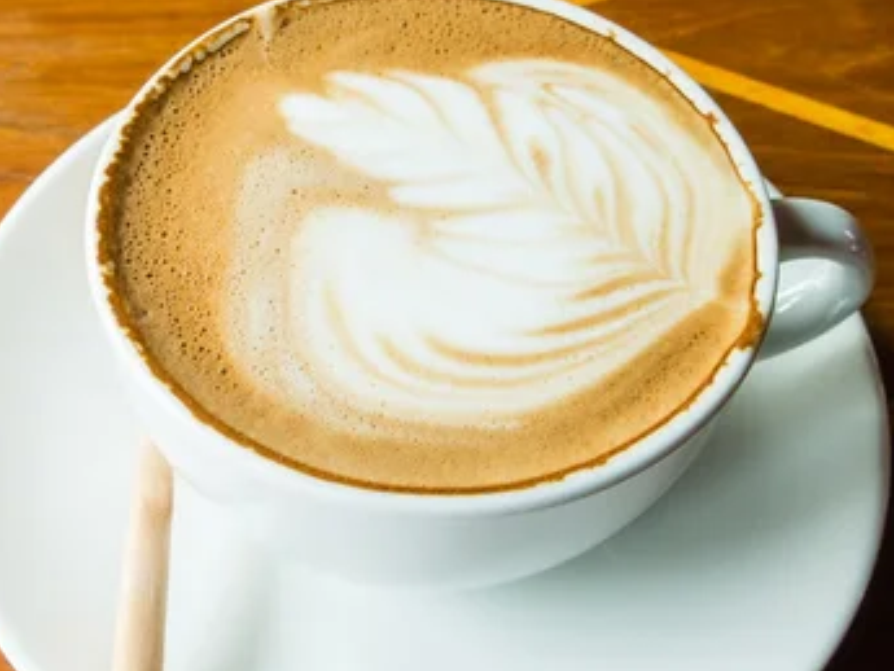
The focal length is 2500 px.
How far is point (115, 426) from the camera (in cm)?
41.8
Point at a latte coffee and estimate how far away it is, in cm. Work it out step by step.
Position in the image: (426, 242)
Opposite edges: (99, 205), (752, 273)
Apparent span = √((752 − 99)² + (273 − 205)²) = 657 px
Real span ≈ 10.3 cm
Distance from the camera = focal length × real span ÷ apparent span = 2500 × 10.3 ÷ 657 = 39.2 cm
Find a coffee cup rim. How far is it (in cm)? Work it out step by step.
Position in the image: (439, 498)
Opposite edges: (86, 239), (770, 307)
Apparent span = √((770 − 86)² + (307 − 239)²) = 687 px
Real span ≈ 10.1 cm
Distance from the camera = focal length × real span ÷ apparent span = 2500 × 10.1 ÷ 687 = 36.8 cm
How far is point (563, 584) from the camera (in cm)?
40.3
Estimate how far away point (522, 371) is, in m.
0.378
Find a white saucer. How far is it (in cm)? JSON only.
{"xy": [400, 664], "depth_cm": 39.3}
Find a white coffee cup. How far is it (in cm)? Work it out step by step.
Position in the image: (498, 519)
Opposite edges: (203, 488), (864, 247)
Apparent span = √((864 − 203)² + (488 − 247)²) = 704 px
Real span ≈ 10.5 cm
Distance from the camera = focal length × real span ÷ apparent span = 2500 × 10.5 ÷ 704 = 37.3 cm
